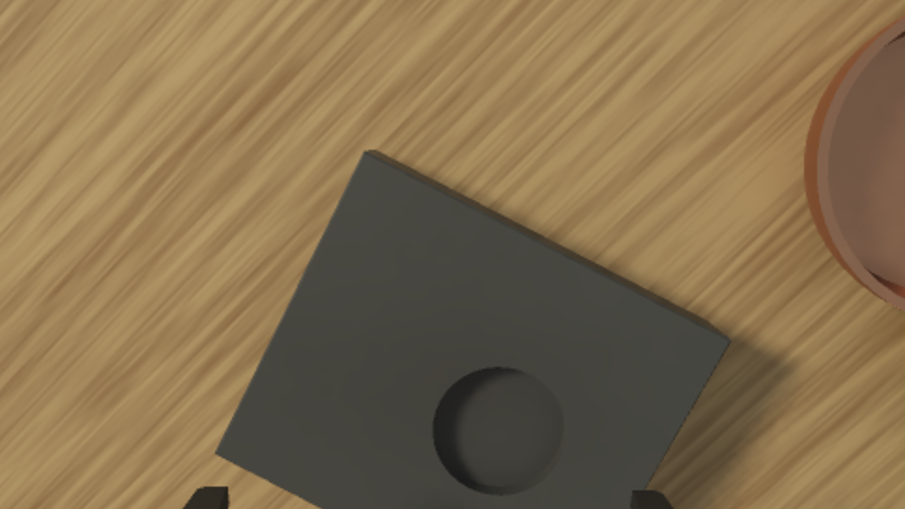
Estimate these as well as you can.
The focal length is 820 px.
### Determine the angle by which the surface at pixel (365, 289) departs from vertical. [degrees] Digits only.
90

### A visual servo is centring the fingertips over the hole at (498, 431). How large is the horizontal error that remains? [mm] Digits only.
13

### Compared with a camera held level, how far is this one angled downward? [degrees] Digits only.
82

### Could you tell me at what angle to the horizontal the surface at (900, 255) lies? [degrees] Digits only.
0

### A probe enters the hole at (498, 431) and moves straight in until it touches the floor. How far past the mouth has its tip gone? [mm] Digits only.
5

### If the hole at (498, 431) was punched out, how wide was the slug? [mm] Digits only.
28

